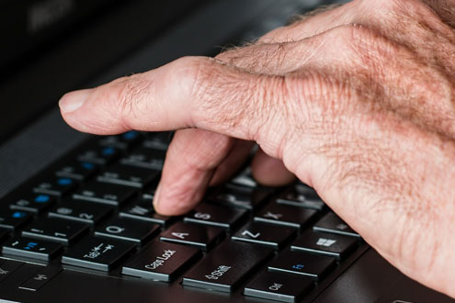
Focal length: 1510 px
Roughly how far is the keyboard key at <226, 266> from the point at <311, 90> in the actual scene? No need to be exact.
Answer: 60mm
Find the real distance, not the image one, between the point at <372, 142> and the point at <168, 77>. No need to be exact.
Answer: 69mm
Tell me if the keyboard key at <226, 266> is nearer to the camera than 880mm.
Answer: yes
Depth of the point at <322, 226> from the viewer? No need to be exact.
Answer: 482mm
